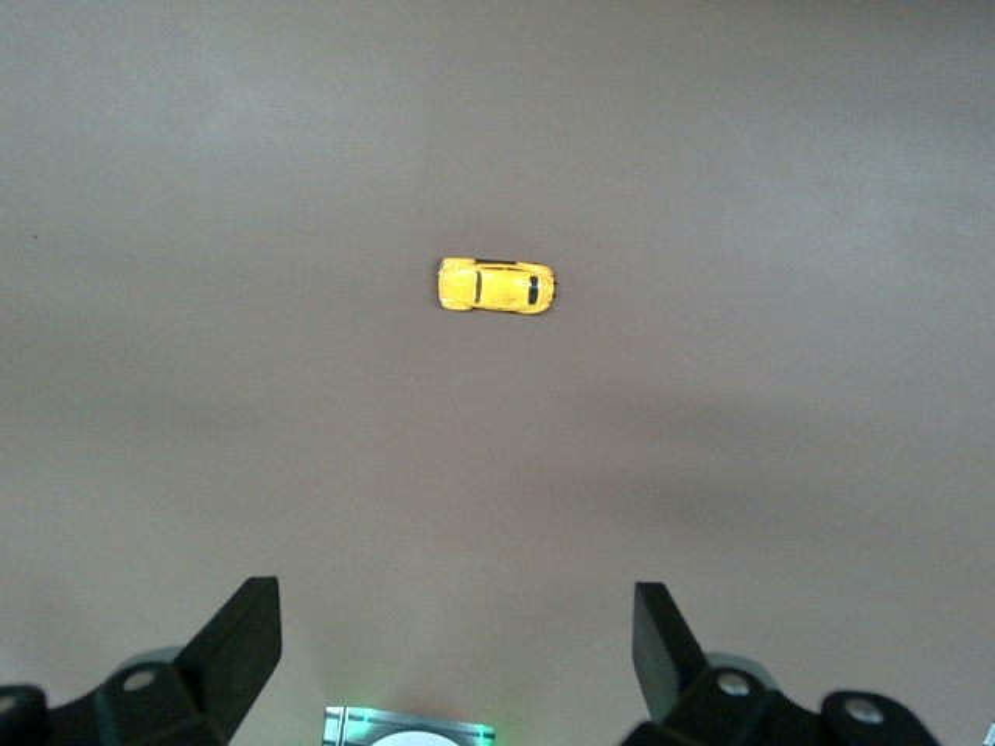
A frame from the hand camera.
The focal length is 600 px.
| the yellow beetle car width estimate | 45 mm. |
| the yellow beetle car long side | 109 mm. |
